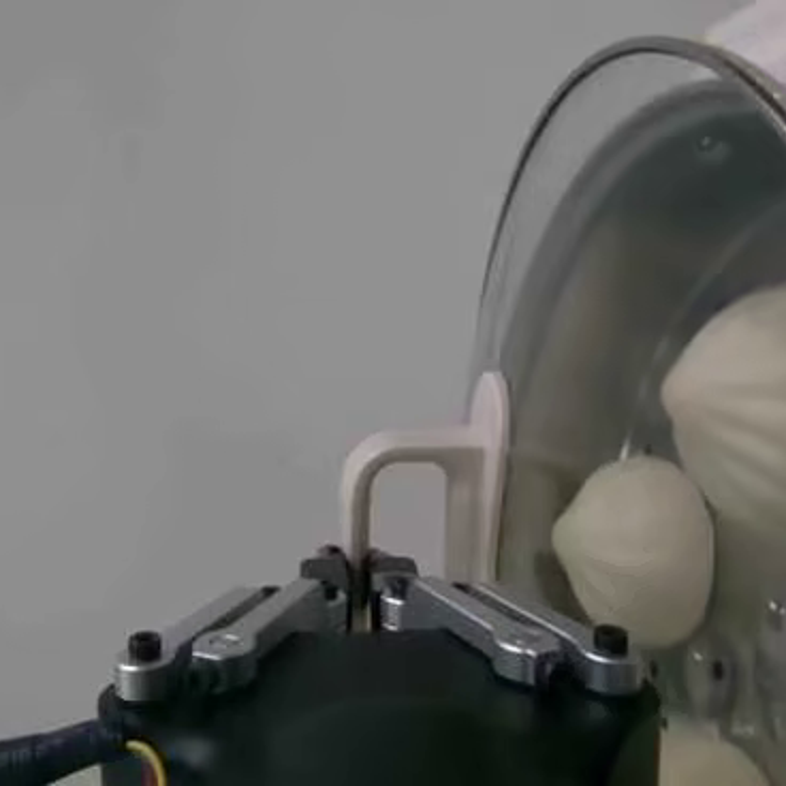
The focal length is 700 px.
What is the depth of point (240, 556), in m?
0.578
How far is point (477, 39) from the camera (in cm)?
49.5
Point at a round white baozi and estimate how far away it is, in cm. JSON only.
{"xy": [633, 530], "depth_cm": 27.3}
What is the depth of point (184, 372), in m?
0.549
